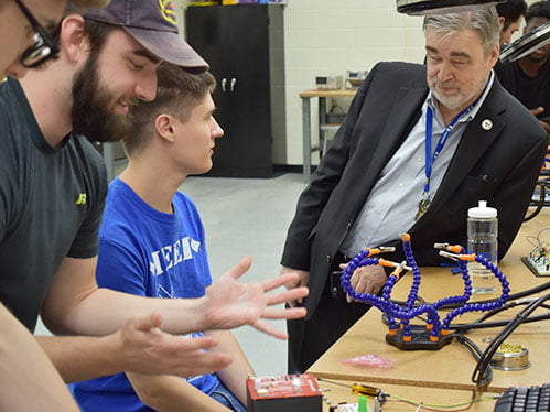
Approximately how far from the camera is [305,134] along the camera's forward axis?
25.0 ft

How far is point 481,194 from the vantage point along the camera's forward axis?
2.32 meters

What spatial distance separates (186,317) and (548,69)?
3.12 m

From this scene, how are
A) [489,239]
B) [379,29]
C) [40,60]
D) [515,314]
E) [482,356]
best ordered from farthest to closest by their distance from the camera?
[379,29]
[489,239]
[515,314]
[482,356]
[40,60]

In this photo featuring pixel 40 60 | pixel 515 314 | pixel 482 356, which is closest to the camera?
pixel 40 60

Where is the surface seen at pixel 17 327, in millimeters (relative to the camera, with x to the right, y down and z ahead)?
(-381, 180, 1251)

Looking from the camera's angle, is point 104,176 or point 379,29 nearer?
point 104,176

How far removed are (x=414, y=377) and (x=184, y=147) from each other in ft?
2.69

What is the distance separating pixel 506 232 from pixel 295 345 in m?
0.75

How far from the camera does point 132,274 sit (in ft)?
5.96

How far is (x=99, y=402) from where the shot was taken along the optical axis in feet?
5.94

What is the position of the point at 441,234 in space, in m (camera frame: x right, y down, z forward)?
(0.46, 0.08, 2.32)

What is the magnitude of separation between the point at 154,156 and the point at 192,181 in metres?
6.05

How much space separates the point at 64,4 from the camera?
1069 mm

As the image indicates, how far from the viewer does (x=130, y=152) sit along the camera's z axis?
2026mm

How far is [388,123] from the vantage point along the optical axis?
8.09 feet

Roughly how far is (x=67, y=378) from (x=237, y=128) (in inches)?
264

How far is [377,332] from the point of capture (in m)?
1.85

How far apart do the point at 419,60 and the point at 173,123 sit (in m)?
5.82

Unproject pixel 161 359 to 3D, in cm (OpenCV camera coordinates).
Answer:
(-18, 24, 132)

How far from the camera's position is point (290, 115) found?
8.21m

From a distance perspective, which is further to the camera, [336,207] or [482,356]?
[336,207]

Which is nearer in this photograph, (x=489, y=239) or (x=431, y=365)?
(x=431, y=365)
